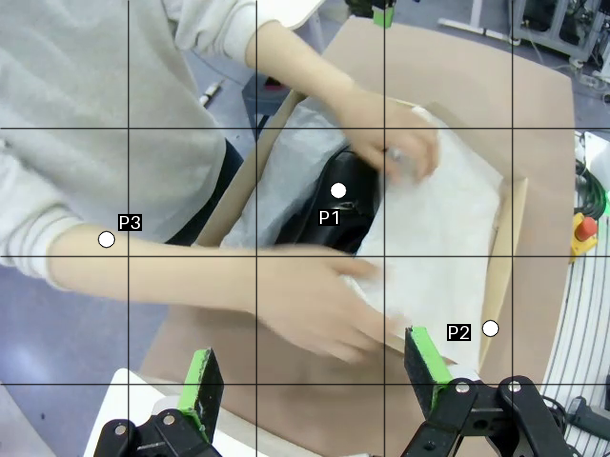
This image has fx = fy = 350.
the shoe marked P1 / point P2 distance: 28.8 cm
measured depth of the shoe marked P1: 48.3 cm
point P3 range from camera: 30.9 cm
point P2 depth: 41.4 cm
